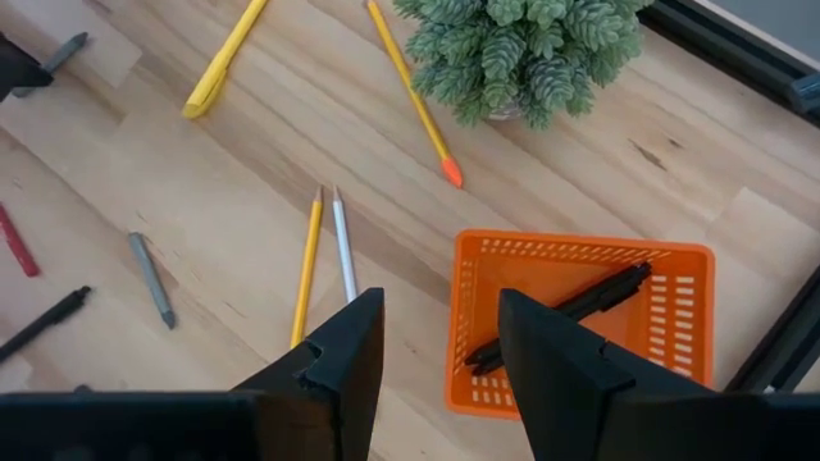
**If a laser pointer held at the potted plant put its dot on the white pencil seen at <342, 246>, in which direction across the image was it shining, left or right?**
left

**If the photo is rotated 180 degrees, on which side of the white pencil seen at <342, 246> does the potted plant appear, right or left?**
left

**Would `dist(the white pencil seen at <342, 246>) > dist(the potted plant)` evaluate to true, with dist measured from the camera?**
yes

